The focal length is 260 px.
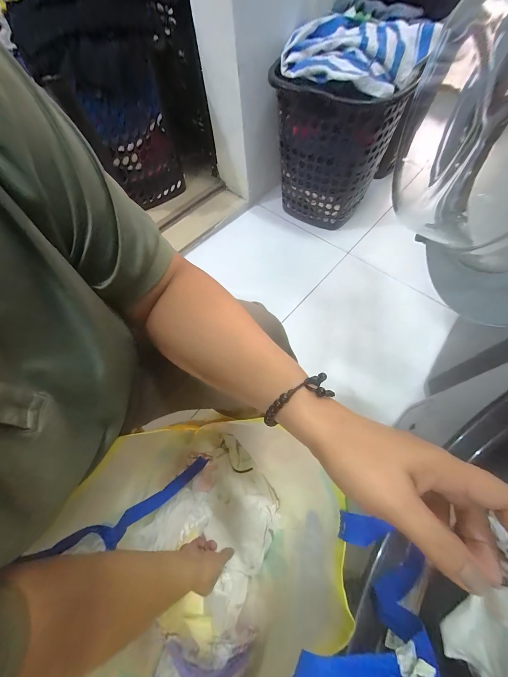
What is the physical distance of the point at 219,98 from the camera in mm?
881

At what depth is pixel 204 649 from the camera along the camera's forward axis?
1.531 ft

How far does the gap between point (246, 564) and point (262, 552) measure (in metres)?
0.040

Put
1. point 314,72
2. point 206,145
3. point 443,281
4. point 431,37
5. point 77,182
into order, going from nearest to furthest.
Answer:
point 77,182
point 443,281
point 314,72
point 431,37
point 206,145

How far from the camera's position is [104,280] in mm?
225

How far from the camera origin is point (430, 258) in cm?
52.7

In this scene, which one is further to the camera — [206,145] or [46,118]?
[206,145]

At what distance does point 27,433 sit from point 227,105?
3.626 feet

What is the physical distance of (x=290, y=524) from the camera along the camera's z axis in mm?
560

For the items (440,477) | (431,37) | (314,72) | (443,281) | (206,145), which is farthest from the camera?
(206,145)

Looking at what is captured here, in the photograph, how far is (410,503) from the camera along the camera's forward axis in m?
0.153

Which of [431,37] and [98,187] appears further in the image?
[431,37]

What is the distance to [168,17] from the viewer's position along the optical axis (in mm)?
793

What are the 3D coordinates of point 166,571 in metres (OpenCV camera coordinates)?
(-0.127, 0.339, 0.381)

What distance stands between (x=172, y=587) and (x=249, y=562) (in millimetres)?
230

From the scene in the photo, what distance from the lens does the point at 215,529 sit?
57.1 cm

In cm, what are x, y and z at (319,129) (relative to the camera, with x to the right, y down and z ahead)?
(19.0, -60.4, 75.4)

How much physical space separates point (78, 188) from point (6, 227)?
0.055m

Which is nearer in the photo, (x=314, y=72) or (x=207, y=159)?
(x=314, y=72)

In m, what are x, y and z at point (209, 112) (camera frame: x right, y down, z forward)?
(-0.161, -0.814, 0.943)

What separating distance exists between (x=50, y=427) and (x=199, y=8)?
1.092 metres

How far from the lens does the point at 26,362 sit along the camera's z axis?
0.190 meters

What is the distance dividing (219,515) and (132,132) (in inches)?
43.84
